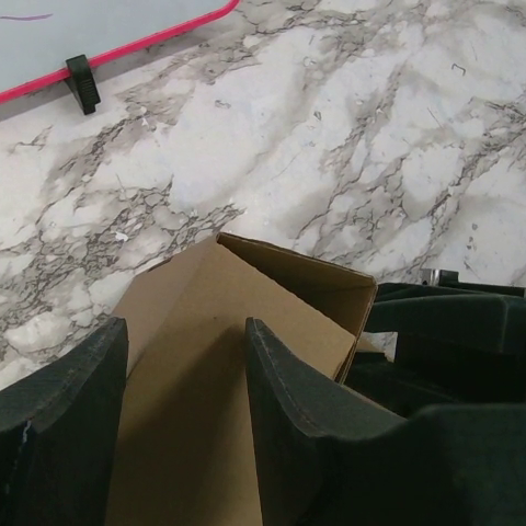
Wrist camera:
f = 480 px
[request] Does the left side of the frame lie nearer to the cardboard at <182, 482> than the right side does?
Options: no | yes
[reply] yes
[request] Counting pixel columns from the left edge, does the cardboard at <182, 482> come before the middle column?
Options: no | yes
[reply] yes
